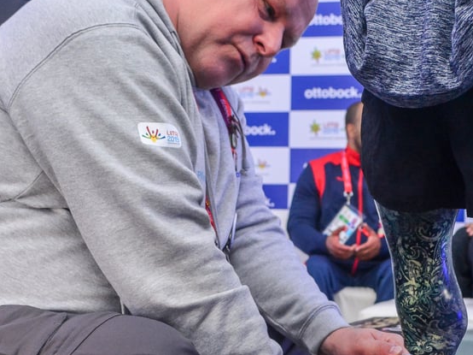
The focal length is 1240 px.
What's the spatial distance between the red lanyard at 234,143 and the gray marled hoodie at 97,198?
[A] 46cm [B] 84cm [C] 25cm
[A] 46cm
What's the spatial distance between the hoodie sleeve at 157,213 and the point at 28,124?
[A] 221cm [B] 48cm [C] 22cm [D] 103cm
[C] 22cm
What's the spatial distance between the point at 61,269 and the point at 151,227?
[A] 27cm [B] 16cm
[B] 16cm
The red lanyard at 234,143 — depth?
[A] 208cm [B] 425cm
[A] 208cm
From the camera, how far is the gray marled hoodie at 97,198?
[A] 100cm [B] 167cm [C] 279cm [D] 60cm
[B] 167cm
depth of the point at 330,278 relative to the point at 61,269, how much more
[A] 873cm [B] 1504cm [C] 507cm [D] 294cm
[D] 294cm
